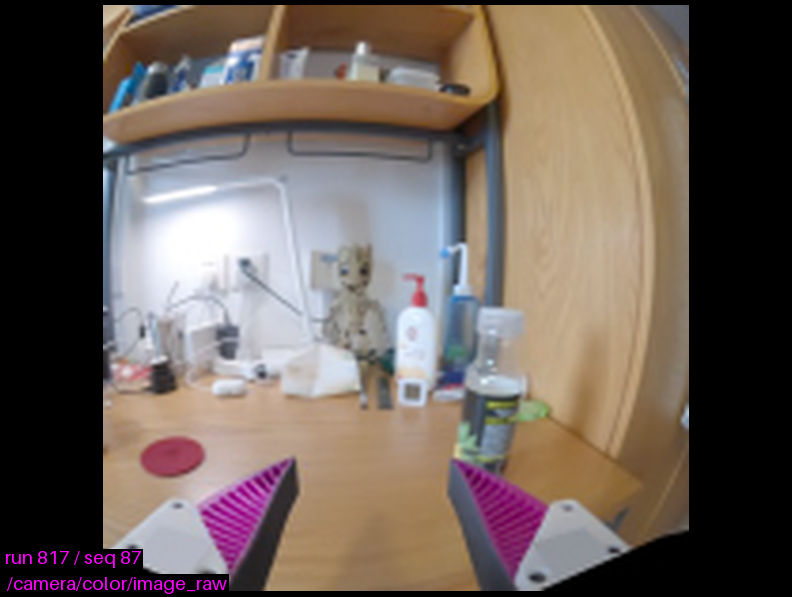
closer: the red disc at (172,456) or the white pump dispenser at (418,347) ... the red disc
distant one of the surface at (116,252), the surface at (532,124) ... the surface at (116,252)
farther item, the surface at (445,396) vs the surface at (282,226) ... the surface at (282,226)
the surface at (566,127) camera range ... 16 inches
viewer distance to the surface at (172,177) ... 24 inches
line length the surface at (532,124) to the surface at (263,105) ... 19 inches
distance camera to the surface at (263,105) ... 20 inches
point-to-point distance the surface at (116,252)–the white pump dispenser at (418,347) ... 30 inches
